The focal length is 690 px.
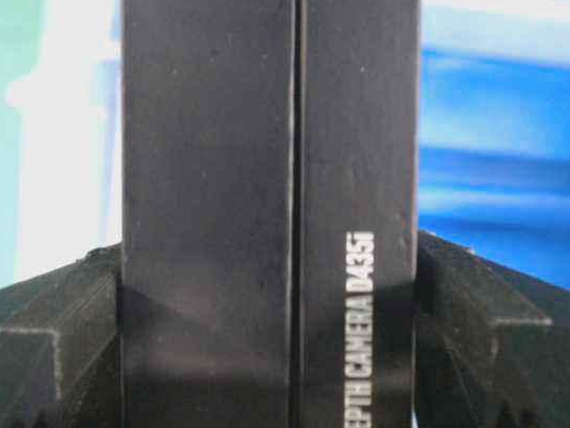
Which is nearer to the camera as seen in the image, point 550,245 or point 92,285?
point 92,285

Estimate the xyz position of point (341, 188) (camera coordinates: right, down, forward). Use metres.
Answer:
(0.009, -0.004, 0.111)

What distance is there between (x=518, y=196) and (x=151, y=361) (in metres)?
0.275

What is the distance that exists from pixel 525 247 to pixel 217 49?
0.282 metres

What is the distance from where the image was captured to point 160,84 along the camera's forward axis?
109 millimetres

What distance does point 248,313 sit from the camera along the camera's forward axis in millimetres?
115

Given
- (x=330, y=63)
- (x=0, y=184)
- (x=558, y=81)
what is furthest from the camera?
(x=0, y=184)

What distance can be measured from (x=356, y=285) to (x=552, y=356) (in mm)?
39

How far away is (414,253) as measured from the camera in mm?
112

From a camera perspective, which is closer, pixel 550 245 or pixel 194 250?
pixel 194 250

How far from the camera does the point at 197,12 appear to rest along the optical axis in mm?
106

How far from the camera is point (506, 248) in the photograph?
353 mm

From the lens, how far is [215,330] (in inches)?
4.54

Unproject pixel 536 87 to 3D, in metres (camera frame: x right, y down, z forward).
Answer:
(0.123, -0.062, 0.336)

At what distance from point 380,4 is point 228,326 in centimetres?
5.7

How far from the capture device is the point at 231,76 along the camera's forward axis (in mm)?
107

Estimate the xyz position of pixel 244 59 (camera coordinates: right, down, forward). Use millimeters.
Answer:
(-6, -24, 107)

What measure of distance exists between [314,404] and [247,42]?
6.1 centimetres

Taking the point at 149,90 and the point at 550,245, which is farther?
the point at 550,245

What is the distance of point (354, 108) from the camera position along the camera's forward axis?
107mm

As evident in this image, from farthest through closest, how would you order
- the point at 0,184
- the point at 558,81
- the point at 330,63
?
the point at 0,184, the point at 558,81, the point at 330,63

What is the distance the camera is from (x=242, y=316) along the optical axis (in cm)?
11.5

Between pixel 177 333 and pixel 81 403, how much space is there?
2.0 centimetres
